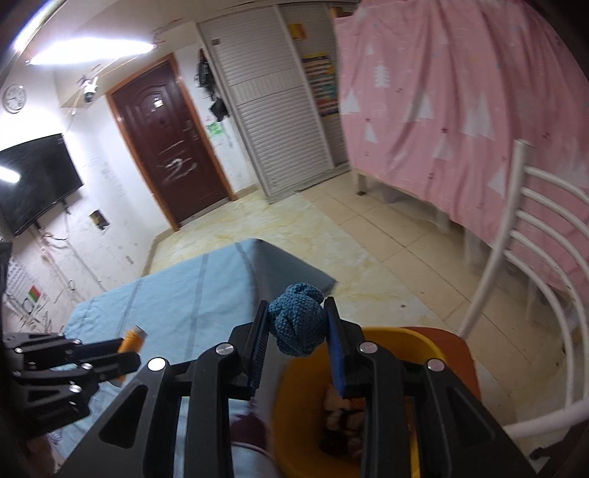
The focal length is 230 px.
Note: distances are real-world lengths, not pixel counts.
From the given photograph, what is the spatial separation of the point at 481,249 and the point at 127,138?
10.572 feet

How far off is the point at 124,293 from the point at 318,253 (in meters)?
1.214

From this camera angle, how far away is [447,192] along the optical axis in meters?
0.943

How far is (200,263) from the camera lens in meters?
0.330

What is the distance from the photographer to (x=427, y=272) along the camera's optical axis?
105.8cm

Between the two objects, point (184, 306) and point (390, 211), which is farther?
point (390, 211)

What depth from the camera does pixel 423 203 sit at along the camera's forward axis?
145.4cm

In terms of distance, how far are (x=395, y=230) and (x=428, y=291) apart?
531 millimetres

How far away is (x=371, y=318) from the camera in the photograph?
0.986m

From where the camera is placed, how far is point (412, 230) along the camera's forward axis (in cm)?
133.7

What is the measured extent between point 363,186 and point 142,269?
2263 millimetres

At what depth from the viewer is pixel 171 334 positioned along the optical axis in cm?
23.3

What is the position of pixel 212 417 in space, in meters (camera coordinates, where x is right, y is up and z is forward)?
(-0.023, -0.046, 0.047)

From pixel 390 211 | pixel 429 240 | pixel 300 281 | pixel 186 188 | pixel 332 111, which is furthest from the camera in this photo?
pixel 186 188

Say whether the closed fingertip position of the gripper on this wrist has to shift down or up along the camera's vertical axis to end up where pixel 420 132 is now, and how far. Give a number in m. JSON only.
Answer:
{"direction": "up", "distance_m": 0.677}

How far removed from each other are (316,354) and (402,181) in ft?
4.198

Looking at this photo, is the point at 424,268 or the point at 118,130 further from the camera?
the point at 118,130

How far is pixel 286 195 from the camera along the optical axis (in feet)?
7.375

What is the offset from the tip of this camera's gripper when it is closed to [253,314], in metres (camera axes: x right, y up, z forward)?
(-0.046, -0.031, 0.103)

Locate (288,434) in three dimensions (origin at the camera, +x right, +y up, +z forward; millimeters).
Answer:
(-10, -249, 232)

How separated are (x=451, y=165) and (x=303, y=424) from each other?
1186 millimetres

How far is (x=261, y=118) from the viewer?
1772 mm

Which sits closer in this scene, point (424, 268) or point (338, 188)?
point (424, 268)

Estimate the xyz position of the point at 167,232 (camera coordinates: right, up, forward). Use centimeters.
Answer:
(-163.5, 23.0, 254.8)

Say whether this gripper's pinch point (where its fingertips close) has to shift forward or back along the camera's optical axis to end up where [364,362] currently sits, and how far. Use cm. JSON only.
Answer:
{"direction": "back", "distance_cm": 5.5}

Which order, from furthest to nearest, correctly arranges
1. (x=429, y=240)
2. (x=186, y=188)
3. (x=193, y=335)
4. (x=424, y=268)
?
(x=186, y=188), (x=429, y=240), (x=424, y=268), (x=193, y=335)

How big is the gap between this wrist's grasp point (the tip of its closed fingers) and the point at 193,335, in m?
0.160
